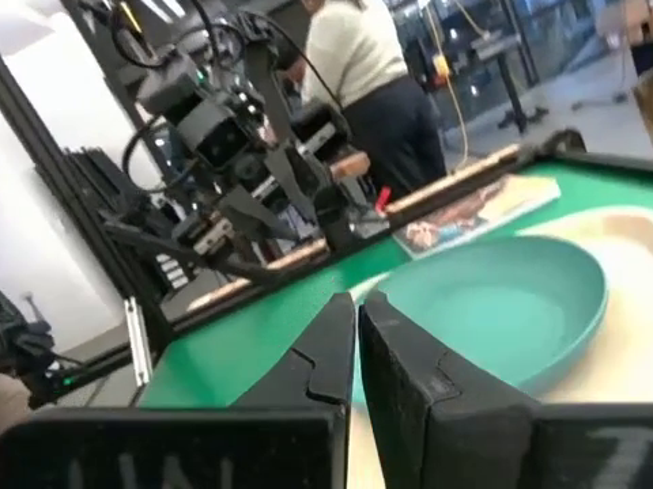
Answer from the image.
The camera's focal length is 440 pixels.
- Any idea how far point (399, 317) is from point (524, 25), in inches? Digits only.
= 199.2
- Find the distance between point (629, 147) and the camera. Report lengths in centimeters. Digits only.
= 254.6
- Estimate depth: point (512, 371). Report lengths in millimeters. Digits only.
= 339
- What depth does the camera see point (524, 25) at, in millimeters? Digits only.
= 4251
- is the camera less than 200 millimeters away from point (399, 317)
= Yep
